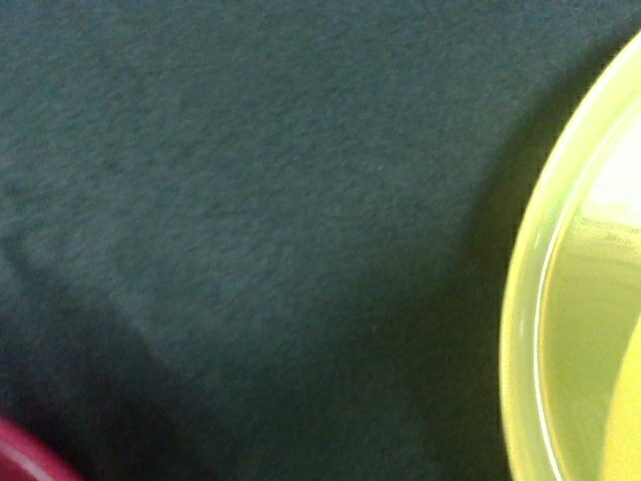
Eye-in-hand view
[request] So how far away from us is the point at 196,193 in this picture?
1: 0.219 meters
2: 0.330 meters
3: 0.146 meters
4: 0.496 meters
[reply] 3
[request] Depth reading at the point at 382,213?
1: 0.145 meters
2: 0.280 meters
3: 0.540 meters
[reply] 1
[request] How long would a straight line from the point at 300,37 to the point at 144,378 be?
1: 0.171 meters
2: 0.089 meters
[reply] 2
